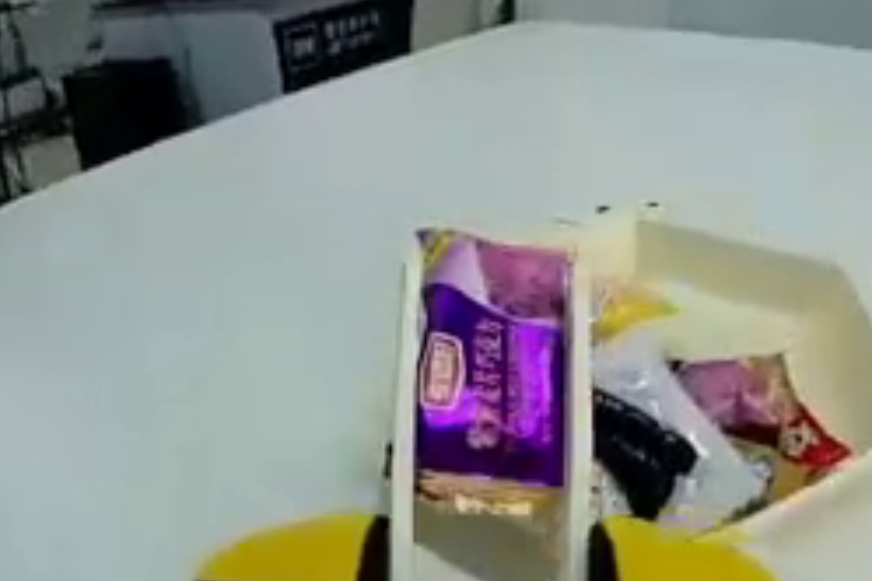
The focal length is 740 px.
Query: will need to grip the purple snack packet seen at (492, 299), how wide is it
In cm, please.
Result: Looks like 2.8 cm.
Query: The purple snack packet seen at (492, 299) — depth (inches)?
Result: Looks like 5.9 in.
